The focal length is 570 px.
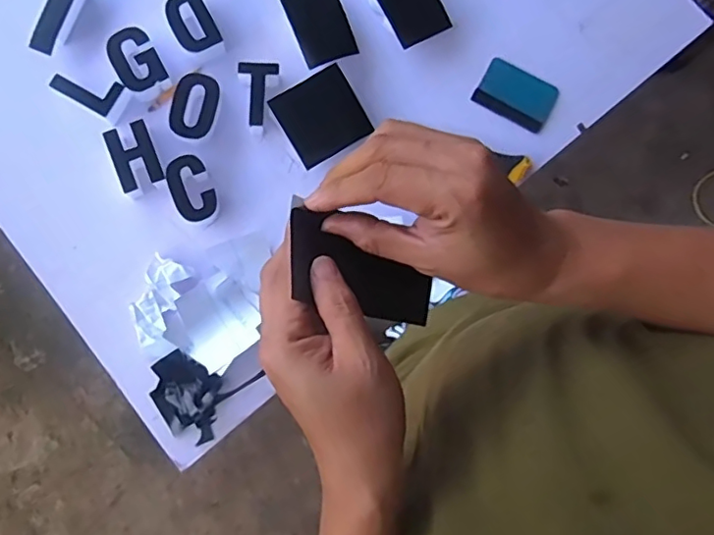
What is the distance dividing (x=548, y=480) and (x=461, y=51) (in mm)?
598

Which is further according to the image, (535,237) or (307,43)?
(307,43)

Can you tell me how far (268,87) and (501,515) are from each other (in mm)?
583

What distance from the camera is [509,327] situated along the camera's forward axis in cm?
44.2

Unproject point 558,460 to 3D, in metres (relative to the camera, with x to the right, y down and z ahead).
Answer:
(0.101, 0.098, 0.323)

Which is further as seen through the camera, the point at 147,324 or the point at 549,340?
the point at 147,324

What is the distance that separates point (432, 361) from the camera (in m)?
0.485

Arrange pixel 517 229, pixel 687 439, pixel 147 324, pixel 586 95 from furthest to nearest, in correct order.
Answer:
pixel 586 95, pixel 147 324, pixel 517 229, pixel 687 439

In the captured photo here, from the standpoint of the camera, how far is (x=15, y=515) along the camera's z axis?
4.305ft

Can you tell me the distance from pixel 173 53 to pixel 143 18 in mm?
69

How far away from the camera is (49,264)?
0.678 meters

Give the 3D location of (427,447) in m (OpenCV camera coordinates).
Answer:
(0.043, 0.115, 0.395)

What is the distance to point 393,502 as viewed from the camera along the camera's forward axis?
328mm

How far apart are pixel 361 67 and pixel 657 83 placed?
3.913 ft

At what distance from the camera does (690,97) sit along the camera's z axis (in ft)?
5.322

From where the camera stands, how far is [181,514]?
1347 mm

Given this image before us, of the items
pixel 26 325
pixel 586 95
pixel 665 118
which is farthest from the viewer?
pixel 665 118

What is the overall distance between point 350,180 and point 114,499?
4.331ft

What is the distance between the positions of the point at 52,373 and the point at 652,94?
1694 millimetres

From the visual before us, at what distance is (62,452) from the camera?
4.404ft

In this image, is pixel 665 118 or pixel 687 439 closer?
pixel 687 439

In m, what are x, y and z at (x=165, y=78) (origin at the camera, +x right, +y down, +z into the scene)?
(-0.242, -0.239, 0.679)

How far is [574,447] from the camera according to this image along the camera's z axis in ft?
1.061
